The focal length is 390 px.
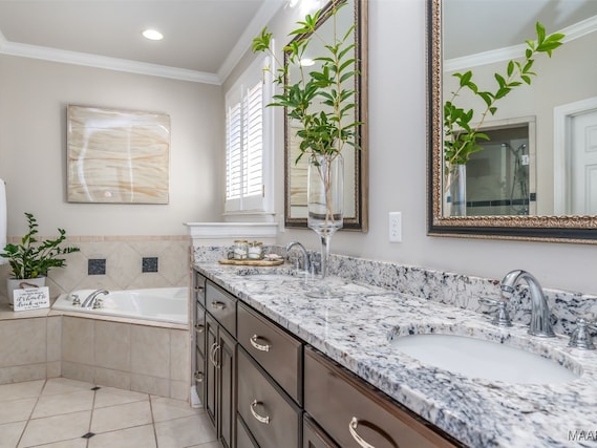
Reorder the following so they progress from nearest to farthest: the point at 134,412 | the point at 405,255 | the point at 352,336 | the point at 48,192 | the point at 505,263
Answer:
the point at 352,336, the point at 505,263, the point at 405,255, the point at 134,412, the point at 48,192

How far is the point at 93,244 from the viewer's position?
3616mm

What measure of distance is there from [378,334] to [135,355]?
2.32 meters

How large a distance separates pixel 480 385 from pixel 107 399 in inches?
106

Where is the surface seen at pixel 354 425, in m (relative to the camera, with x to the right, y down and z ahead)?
(0.10, 0.37, 0.72)

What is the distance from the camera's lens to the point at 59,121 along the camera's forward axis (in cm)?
354

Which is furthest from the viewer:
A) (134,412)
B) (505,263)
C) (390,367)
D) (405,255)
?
(134,412)

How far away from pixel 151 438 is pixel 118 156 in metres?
2.53

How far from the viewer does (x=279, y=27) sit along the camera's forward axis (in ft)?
8.68

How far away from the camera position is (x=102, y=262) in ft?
11.9

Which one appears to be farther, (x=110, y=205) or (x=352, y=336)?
(x=110, y=205)

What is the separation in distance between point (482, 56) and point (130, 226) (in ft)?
11.2

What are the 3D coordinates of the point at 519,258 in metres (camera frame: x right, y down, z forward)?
(0.61, 0.10, 1.07)

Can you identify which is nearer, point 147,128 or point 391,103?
point 391,103

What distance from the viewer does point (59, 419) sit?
91.3 inches

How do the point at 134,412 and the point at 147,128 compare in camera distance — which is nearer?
the point at 134,412

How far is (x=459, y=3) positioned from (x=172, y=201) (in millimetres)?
3240

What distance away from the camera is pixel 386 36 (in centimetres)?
160

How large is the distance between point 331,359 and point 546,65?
0.91 meters

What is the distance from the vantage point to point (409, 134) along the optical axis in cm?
148

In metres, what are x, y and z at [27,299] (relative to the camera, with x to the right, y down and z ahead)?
(-2.11, 0.59, 3.03)

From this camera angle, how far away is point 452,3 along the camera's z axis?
128 centimetres

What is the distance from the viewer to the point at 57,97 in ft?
11.6
